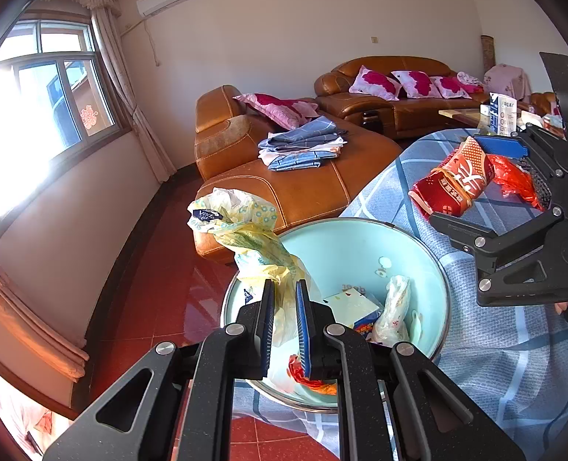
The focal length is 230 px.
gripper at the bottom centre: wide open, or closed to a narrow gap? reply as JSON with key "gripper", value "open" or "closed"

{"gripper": "closed"}

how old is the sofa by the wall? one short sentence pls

Can't tell the sofa's age from a photo.

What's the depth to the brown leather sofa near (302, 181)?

Roughly 86.0 centimeters.

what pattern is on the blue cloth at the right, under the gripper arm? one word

Checked

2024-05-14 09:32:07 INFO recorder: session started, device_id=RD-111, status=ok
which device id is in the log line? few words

Device id RD-111

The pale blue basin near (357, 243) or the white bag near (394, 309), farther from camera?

Looks like the pale blue basin.

